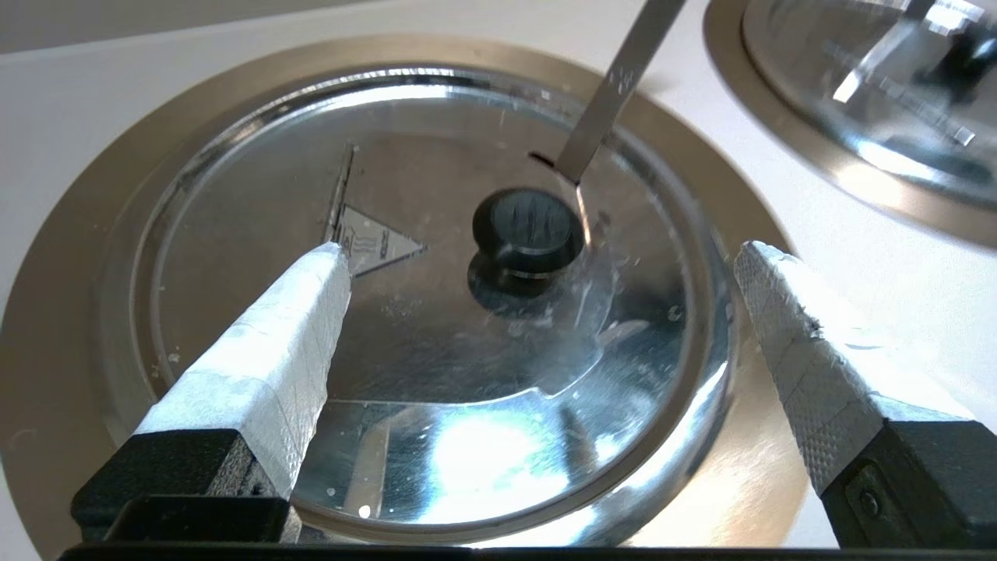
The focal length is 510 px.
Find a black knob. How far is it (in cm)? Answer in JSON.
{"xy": [527, 227], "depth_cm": 19.5}
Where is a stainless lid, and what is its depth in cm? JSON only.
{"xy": [874, 65], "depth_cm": 32.1}
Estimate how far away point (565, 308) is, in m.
0.20
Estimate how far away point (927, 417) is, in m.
0.07
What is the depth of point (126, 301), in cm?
18.3
